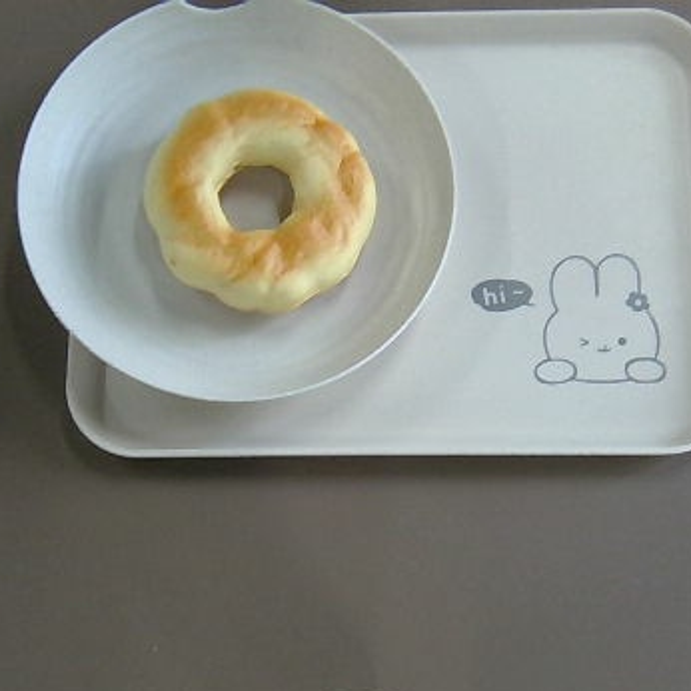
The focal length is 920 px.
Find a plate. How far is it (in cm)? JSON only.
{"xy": [180, 54], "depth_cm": 44.9}
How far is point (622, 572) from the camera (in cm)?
41.5
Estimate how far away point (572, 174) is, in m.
0.449
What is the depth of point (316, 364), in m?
0.426
